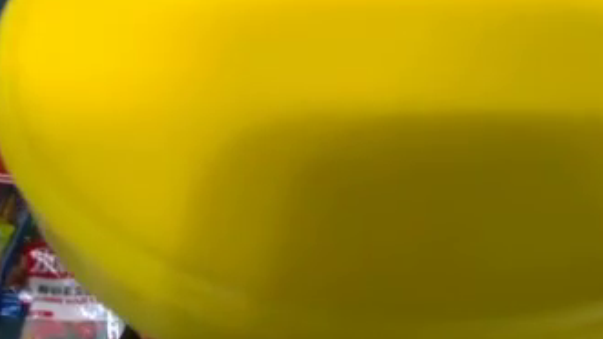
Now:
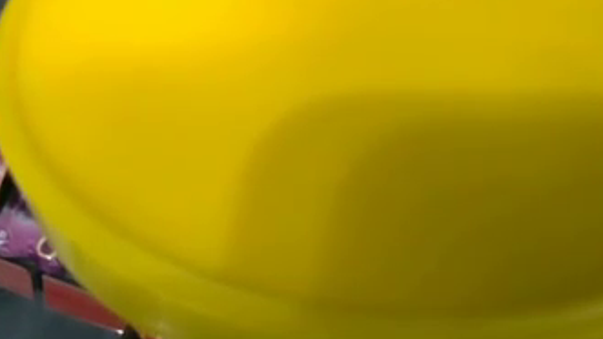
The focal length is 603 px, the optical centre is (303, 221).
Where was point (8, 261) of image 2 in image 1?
out of view
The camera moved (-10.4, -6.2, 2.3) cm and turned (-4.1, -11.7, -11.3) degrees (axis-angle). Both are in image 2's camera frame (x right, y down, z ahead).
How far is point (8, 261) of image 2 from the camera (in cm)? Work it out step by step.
In image 1: out of view, so can't triangulate
Depth ≈ 71.9 cm
